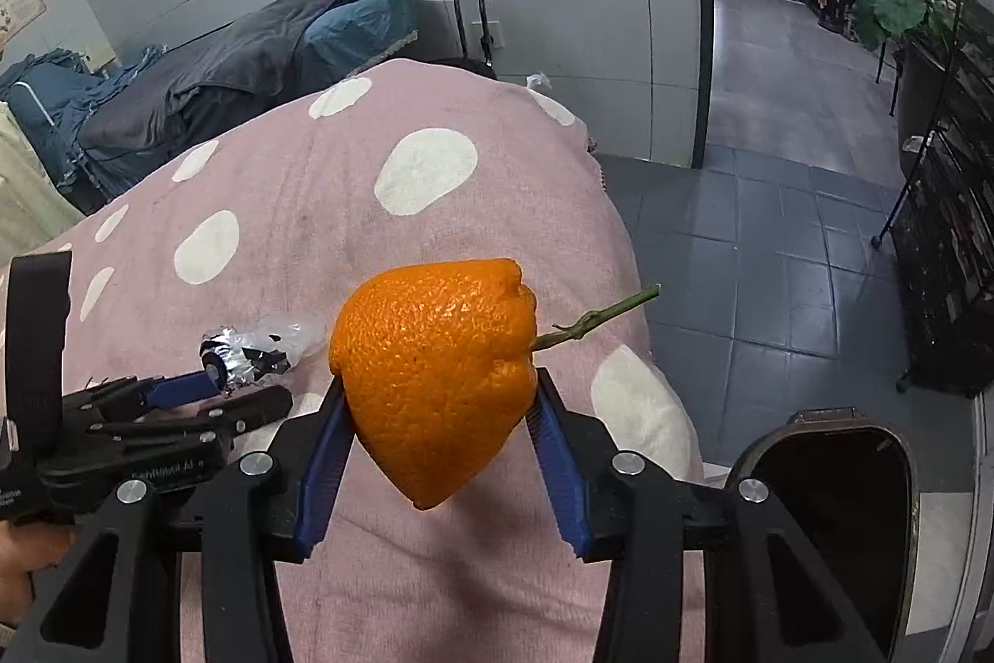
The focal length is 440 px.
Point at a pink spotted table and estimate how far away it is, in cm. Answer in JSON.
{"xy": [315, 183], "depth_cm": 31.2}
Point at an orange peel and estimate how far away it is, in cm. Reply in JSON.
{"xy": [436, 376], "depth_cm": 9.7}
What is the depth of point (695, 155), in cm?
114.8
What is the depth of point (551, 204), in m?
0.235
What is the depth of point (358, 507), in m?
0.160
